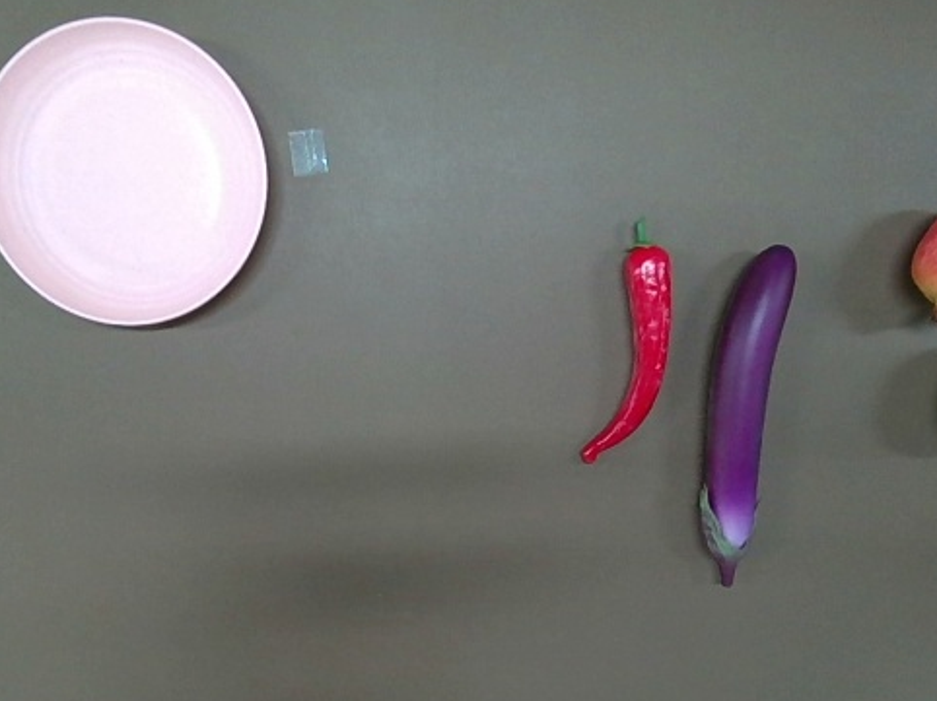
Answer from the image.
Looking at the picture, what's the actual width of the purple eggplant (m)?
=> Approx. 0.039 meters.
Checking: how far is the red chili pepper from my camera right now (m)?
=> Approx. 0.538 meters.
How long is the purple eggplant (m)?
=> Approx. 0.227 meters.
How far are the pink plate near (123, 167) and the purple eggplant near (745, 391) from each other (m)?
=> Approx. 0.460 meters.
